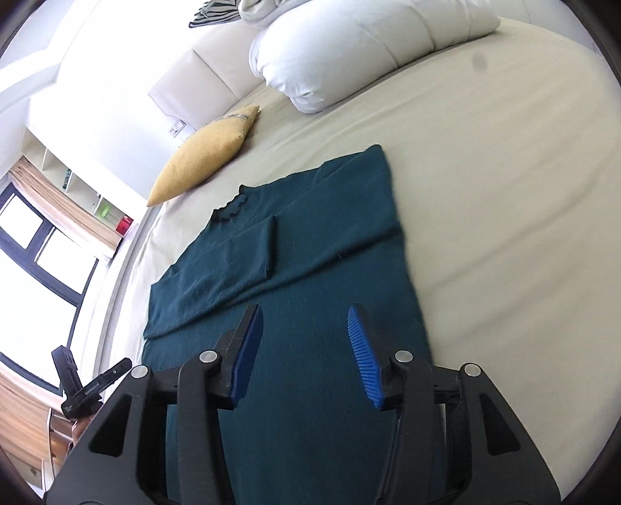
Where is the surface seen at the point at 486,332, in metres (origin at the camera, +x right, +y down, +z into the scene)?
(0.129, 0.057, 0.126)

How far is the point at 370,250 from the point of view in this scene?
221 mm

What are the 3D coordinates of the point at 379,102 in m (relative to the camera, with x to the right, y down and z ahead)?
(0.135, -0.269, 0.354)

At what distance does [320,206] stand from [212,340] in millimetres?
224

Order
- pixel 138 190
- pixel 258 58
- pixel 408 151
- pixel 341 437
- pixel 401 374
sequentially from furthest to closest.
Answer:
pixel 138 190, pixel 258 58, pixel 408 151, pixel 341 437, pixel 401 374

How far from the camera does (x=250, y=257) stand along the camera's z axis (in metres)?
0.32

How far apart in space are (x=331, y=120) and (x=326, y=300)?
361mm

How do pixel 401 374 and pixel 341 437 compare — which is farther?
pixel 341 437

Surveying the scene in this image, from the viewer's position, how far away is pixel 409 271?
0.623ft

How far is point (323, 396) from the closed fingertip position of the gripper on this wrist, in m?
0.09

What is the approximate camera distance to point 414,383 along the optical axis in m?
0.06

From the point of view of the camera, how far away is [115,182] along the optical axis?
6.118ft

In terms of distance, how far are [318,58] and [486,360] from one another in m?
0.50

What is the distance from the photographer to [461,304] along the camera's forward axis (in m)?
0.15

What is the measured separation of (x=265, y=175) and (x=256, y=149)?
0.20 metres

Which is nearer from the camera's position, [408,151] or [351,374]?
[351,374]

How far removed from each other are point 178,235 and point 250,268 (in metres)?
0.40

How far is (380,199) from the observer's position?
0.24 m

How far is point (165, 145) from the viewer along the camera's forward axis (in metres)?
2.12

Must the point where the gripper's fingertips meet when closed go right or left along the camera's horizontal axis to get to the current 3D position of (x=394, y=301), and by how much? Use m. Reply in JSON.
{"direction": "right", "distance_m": 0.072}

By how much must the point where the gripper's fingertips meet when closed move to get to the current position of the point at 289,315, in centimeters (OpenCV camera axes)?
(-1.7, 2.8, 10.8)

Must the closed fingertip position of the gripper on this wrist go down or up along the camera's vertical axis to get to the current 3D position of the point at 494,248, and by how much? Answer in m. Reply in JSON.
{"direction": "up", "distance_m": 0.039}

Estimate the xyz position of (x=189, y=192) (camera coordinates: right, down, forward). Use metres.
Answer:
(-0.411, -0.212, 0.769)

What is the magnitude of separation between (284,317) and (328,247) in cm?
8.6

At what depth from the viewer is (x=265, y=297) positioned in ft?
0.89

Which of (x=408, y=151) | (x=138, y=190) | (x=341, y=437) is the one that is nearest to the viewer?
(x=341, y=437)

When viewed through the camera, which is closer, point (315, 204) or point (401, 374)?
point (401, 374)
